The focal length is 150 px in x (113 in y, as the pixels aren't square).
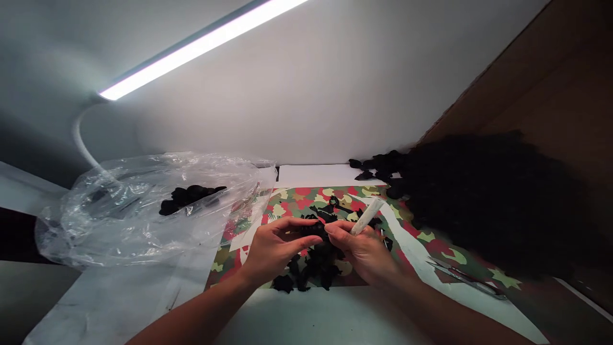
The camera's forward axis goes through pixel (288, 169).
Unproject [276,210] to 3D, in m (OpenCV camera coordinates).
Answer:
(-0.032, 0.145, 0.399)

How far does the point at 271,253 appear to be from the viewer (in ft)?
0.678

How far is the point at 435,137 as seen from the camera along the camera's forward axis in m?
0.454

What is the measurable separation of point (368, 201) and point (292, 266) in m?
0.279

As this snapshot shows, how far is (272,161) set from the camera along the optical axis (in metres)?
0.398

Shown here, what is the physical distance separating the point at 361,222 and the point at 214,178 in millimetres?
359

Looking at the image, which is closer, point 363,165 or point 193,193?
point 193,193

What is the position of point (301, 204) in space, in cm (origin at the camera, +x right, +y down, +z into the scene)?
(3.6, 13.0, 41.0)

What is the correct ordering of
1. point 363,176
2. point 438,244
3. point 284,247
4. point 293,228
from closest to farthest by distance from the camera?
point 284,247, point 293,228, point 438,244, point 363,176

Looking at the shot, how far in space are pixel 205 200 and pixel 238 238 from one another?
0.147 metres

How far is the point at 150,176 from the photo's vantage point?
1.306 feet

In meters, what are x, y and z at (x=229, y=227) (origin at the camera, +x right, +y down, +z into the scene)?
(-0.140, 0.184, 0.359)

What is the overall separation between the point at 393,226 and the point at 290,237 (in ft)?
0.861

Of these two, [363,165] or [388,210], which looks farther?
[363,165]

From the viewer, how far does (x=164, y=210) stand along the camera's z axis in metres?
0.387

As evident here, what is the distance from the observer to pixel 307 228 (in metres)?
0.233

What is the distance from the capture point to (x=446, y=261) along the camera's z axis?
291 mm

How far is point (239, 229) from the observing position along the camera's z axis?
1.166 ft

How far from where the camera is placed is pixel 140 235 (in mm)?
286

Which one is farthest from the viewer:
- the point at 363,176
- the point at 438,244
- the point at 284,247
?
the point at 363,176

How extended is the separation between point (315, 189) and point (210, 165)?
325 millimetres

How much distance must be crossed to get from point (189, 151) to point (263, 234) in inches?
17.19
